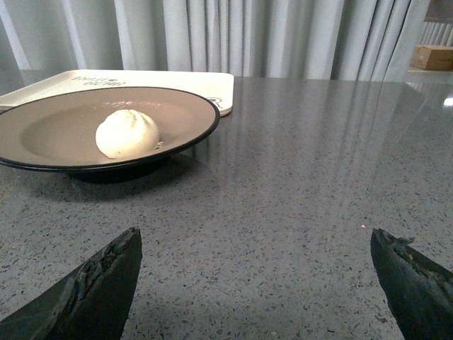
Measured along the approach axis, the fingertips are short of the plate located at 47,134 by 19.9 cm.
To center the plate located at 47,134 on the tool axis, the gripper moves 19.7 cm left and 4.2 cm down.
